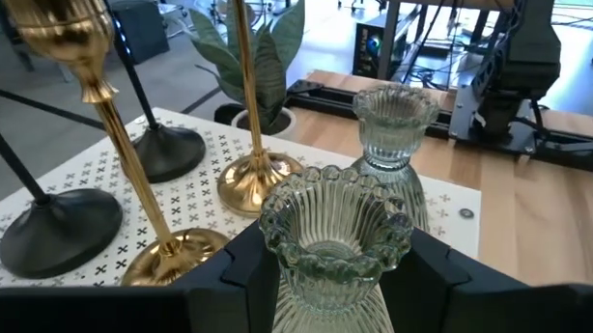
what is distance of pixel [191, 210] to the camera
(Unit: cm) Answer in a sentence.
Pixel [191, 210] is at a depth of 22.4 centimeters.
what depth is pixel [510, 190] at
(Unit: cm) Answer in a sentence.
The camera is separated from pixel [510, 190] by 45.1 centimeters.
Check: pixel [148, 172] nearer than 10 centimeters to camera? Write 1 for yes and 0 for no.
0
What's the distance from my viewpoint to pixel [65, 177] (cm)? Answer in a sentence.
The depth at pixel [65, 177] is 25.8 centimeters.
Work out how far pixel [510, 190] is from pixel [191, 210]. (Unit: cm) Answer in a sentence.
distance from pixel [510, 190] to pixel [191, 210] is roughly 45.0 centimeters
